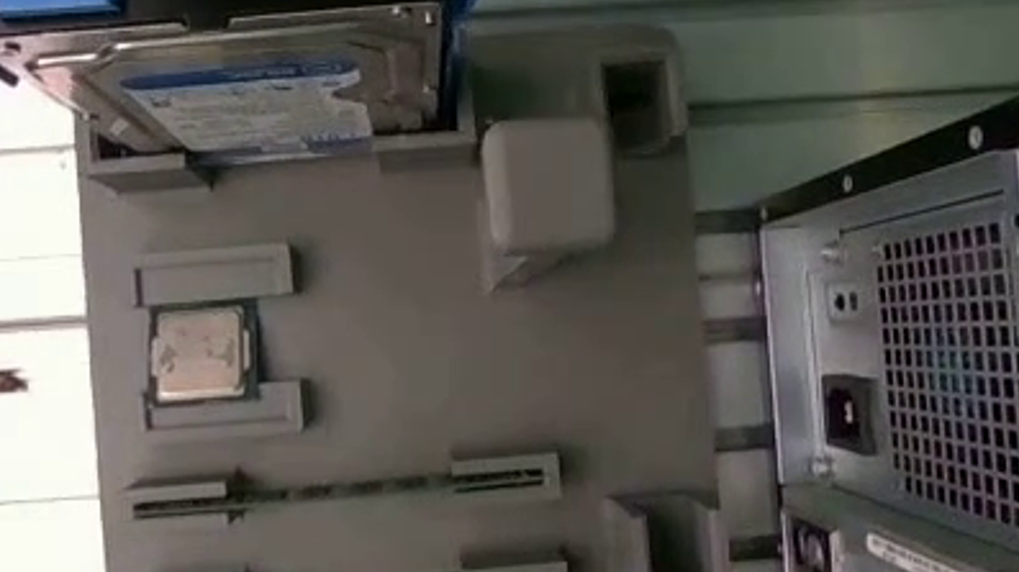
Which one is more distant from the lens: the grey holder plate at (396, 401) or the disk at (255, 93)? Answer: The grey holder plate sits farther back.
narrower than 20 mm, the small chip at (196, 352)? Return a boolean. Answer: false
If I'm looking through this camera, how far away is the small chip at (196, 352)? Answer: 34.9 cm, roughly.
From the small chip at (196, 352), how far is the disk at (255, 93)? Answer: 11.5 cm
